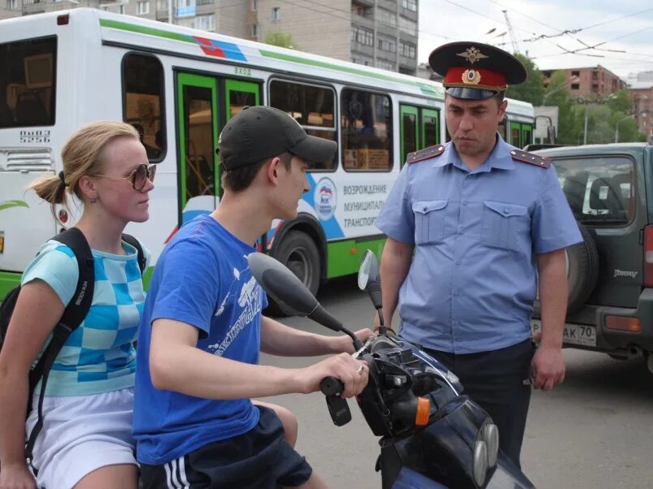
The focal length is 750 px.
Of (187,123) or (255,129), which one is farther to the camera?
(187,123)

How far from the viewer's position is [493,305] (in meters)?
2.76

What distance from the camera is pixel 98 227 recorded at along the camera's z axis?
222 centimetres

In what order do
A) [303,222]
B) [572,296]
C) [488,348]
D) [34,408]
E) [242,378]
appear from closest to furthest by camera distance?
[242,378] → [34,408] → [488,348] → [572,296] → [303,222]

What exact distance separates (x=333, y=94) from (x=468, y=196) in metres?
7.04

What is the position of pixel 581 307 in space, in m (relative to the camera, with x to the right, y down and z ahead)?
(1.79, 0.44, 5.33)

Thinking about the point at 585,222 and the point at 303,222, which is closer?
the point at 585,222

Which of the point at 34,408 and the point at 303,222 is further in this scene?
the point at 303,222

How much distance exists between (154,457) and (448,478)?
68 centimetres

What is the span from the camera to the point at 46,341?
2026mm

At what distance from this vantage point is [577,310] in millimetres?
5337

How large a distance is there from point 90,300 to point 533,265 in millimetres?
1687

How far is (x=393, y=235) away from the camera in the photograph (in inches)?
121

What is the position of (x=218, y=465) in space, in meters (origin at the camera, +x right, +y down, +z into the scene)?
(-0.25, 0.52, 1.77)

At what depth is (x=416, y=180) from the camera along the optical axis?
9.89 ft

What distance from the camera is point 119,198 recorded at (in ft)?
7.33

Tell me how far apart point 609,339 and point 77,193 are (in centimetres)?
410

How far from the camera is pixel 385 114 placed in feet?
35.3

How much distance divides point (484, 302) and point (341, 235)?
6954mm

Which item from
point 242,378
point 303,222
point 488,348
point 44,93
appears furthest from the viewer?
point 303,222

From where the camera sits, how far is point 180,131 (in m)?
7.60

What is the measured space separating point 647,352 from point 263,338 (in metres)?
4.13

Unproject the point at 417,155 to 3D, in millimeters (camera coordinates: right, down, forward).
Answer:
(374, -366, 3103)
